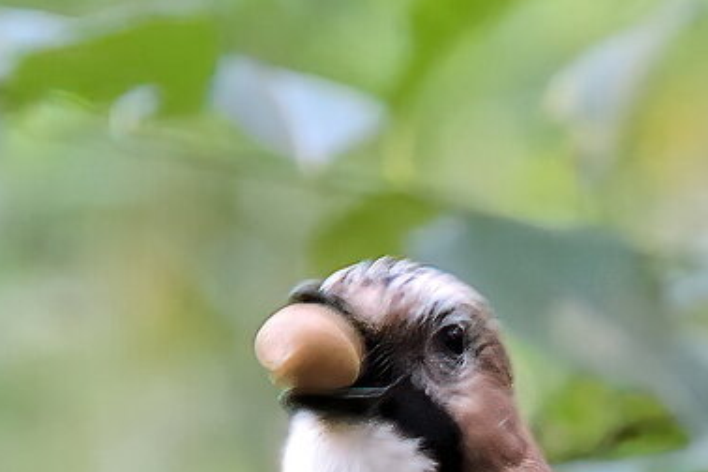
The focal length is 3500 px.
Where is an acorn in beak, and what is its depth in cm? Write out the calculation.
Position in the image: (315, 358)
Endpoints: (272, 315), (368, 411)
Apparent size = sqrt((368 - 272)^2 + (411 - 315)^2) = 136 px
True size: about 2.7 cm
Depth = focal length * true size / apparent size = 3500 * 2.7 / 136 = 69.5 cm
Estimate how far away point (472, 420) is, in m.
0.739
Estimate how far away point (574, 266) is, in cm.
86.9
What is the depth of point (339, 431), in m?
0.718
